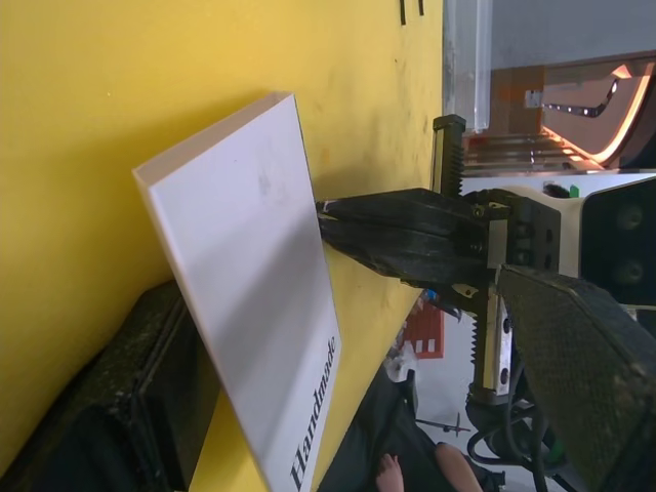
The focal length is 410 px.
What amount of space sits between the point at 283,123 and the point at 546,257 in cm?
11.9

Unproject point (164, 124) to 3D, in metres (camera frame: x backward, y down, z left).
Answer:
(-0.070, -0.022, 0.028)

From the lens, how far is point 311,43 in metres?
0.12

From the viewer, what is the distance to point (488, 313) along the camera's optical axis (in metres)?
0.15

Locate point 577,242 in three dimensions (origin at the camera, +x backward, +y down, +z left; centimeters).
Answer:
(-15.4, -0.2, -9.7)

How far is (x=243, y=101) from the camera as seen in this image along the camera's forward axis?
0.09 m

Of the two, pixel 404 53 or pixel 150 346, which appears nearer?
pixel 150 346

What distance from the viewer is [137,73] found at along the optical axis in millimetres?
64

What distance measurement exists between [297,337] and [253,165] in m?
0.04

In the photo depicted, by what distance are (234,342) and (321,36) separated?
10.4cm

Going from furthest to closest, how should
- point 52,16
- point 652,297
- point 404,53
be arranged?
point 404,53
point 652,297
point 52,16

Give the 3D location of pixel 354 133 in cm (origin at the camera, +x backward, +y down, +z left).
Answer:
(-16.0, -4.6, -1.1)

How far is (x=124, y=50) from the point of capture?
62 mm

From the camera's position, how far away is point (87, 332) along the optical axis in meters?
0.06

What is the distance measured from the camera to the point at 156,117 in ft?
0.22

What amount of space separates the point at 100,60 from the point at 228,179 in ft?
0.08

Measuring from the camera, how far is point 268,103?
88 millimetres

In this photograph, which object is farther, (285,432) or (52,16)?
(285,432)

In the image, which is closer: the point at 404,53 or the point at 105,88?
the point at 105,88

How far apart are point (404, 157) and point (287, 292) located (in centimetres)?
18.7

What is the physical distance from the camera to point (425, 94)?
318 millimetres

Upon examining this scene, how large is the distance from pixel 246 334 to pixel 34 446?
0.104ft

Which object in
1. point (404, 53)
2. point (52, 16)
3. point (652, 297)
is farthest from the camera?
point (404, 53)
